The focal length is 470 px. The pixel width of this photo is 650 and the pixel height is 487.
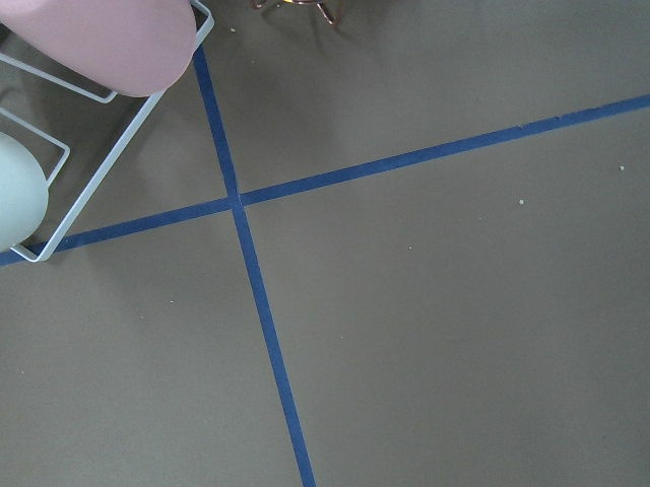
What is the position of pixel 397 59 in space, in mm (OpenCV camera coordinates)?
(57, -147, 371)

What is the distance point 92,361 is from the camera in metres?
0.37

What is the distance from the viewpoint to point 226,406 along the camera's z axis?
37.8 cm

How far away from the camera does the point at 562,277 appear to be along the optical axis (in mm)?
388

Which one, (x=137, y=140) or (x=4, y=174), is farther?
(x=137, y=140)

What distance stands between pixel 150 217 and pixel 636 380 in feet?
1.38

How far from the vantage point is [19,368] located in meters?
0.37

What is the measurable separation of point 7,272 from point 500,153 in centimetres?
39.7

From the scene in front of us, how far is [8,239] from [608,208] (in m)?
0.43

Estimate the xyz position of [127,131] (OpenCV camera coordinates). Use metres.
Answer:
(-0.151, -0.088, 0.359)

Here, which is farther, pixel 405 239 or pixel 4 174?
pixel 405 239

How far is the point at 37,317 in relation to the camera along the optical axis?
0.37 metres

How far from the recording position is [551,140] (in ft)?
1.25

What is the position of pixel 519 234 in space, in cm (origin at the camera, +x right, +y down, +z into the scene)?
(15.8, -0.9, 38.4)

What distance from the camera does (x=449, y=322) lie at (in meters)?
0.39

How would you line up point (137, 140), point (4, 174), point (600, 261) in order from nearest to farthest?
point (4, 174) < point (137, 140) < point (600, 261)

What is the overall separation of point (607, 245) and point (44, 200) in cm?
41.6

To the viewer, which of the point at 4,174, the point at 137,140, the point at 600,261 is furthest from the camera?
the point at 600,261

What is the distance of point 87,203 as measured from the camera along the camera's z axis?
0.36m

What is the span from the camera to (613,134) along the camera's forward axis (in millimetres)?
384

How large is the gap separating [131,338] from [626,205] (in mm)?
414

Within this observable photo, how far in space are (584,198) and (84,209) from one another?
1.305 ft

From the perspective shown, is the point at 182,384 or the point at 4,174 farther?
the point at 182,384
